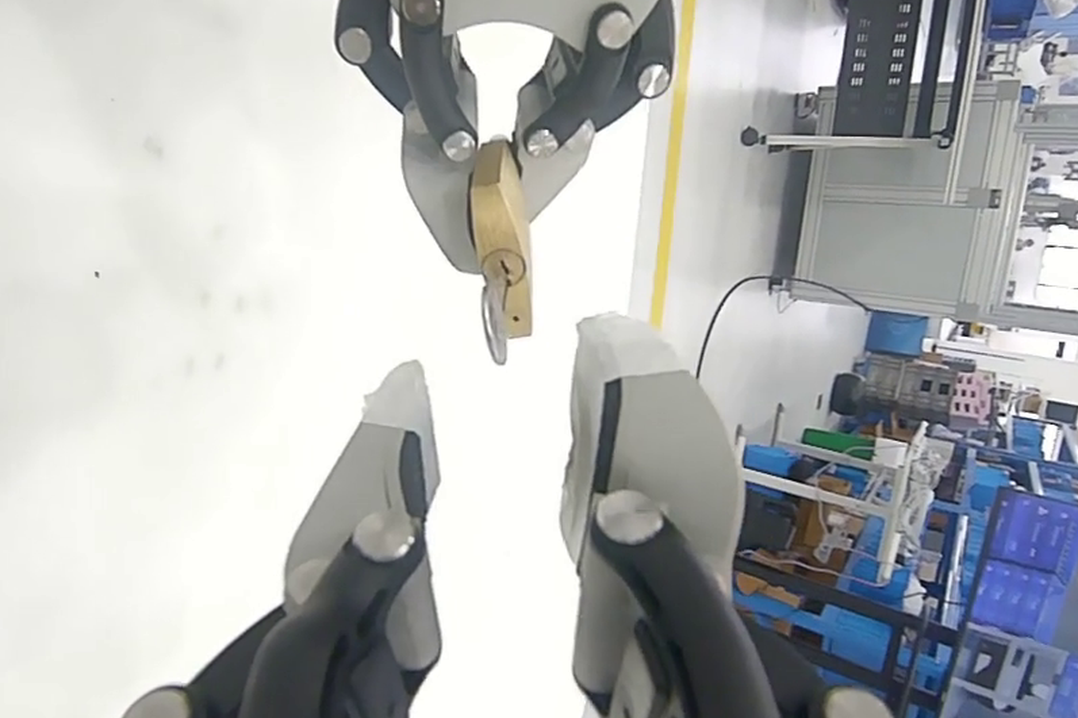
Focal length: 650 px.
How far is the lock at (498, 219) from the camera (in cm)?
16.2
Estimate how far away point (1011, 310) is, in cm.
270.1
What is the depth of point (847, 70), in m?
2.466
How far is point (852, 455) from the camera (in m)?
3.805
